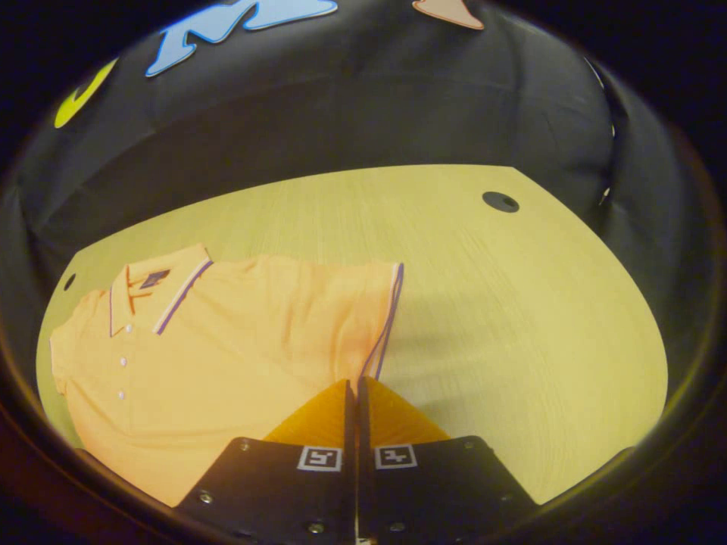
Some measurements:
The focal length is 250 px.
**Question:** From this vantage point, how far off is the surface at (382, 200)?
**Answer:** I'd say 30.5 centimeters.

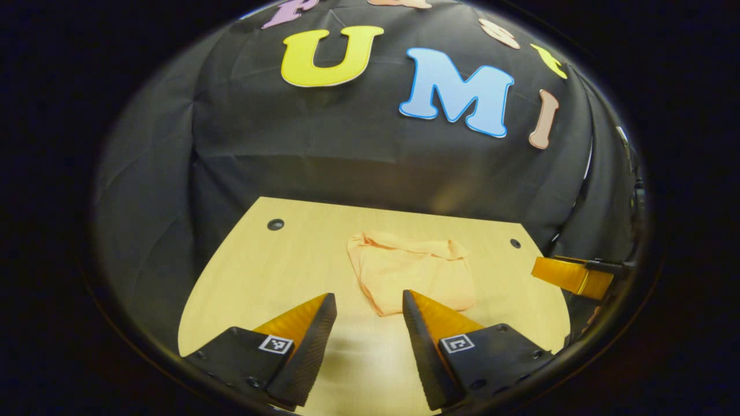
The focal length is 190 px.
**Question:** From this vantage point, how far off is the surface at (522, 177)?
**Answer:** I'd say 56.7 centimeters.

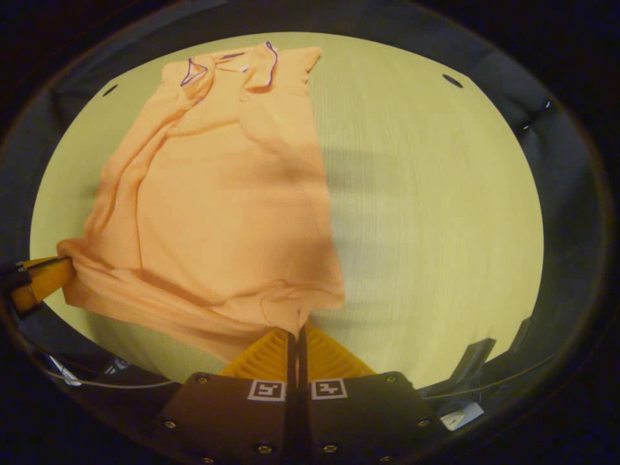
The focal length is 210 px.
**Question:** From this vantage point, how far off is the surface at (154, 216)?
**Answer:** I'd say 16.0 centimeters.

